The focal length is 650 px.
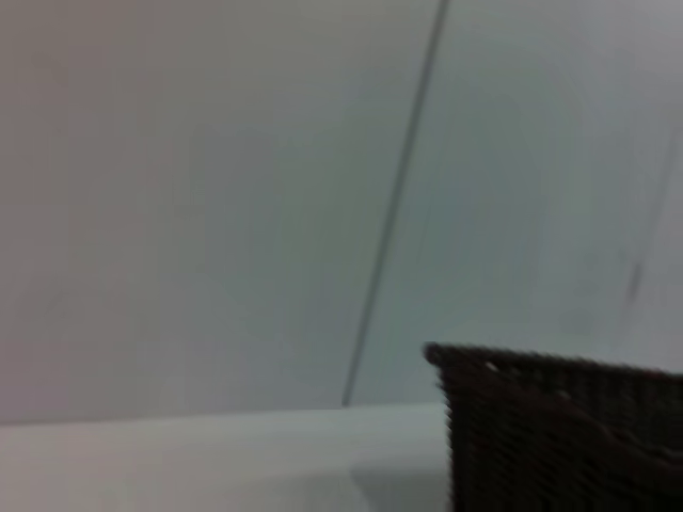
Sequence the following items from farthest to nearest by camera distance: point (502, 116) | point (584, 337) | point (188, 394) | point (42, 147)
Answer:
point (584, 337) > point (502, 116) > point (188, 394) > point (42, 147)

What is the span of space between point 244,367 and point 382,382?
0.152m

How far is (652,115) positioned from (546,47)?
0.638 ft

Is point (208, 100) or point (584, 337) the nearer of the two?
point (208, 100)

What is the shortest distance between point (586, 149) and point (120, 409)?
1.672 ft

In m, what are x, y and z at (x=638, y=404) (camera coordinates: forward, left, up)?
(0.503, -0.233, -0.112)

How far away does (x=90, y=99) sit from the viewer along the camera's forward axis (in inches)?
15.96

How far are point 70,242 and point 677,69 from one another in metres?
0.654

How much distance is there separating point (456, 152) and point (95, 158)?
0.307 meters

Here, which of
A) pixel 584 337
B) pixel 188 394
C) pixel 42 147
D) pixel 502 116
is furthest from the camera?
pixel 584 337

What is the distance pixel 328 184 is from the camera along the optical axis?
0.515 meters

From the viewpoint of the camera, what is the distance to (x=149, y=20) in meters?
0.410

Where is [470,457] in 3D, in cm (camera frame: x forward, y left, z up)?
(37.3, -7.7, -11.3)

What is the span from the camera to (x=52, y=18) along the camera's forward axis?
0.382m

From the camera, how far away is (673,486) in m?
0.256

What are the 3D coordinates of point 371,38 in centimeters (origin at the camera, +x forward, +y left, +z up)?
(49.9, -2.9, 16.8)

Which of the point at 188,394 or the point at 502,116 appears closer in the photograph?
the point at 188,394

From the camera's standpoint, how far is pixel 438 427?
608 millimetres

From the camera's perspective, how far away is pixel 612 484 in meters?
0.281

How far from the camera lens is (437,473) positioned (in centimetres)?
50.6

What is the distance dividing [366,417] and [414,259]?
5.90 inches

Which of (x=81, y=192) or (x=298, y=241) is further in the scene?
(x=298, y=241)

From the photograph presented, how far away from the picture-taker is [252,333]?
51.6 cm
